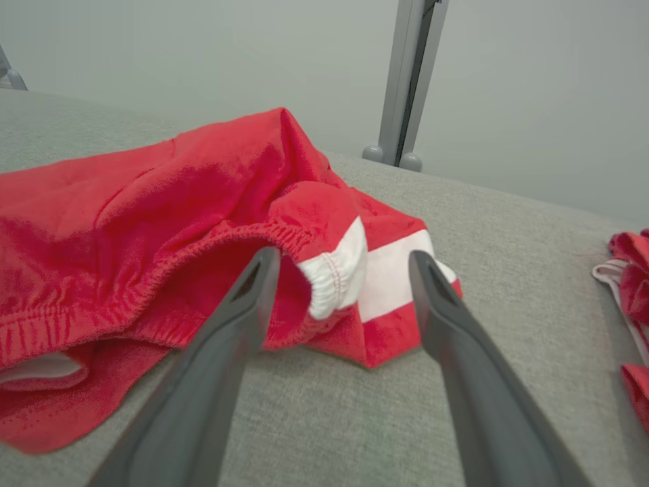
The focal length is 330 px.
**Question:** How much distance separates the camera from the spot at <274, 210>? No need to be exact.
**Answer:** 0.15 meters

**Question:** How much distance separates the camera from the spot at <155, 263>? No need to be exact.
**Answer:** 0.13 meters

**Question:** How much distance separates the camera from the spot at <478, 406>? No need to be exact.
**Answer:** 0.06 meters

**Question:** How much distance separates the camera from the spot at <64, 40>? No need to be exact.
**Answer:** 0.74 meters

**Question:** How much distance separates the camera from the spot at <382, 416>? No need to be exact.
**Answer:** 0.14 meters

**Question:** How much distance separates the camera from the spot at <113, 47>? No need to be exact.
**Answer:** 0.70 meters

